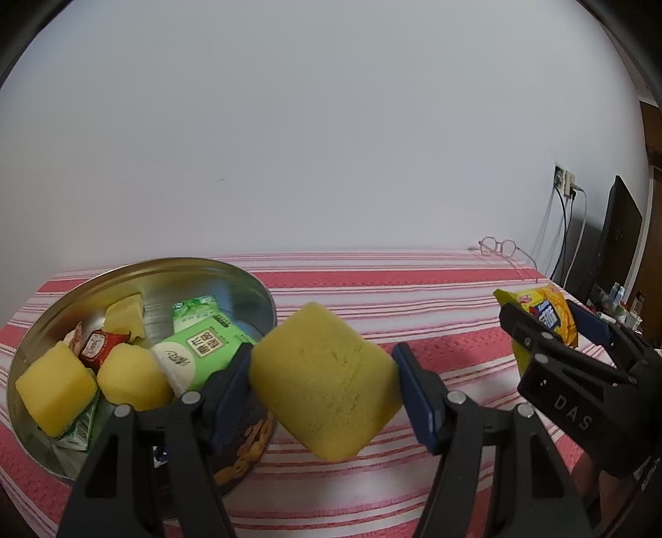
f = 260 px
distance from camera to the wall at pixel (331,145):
40 centimeters
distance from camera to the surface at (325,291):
34 centimeters
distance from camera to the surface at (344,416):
9 centimeters
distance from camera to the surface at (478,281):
39 centimeters
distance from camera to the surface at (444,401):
7 centimeters
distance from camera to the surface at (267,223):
45 centimeters
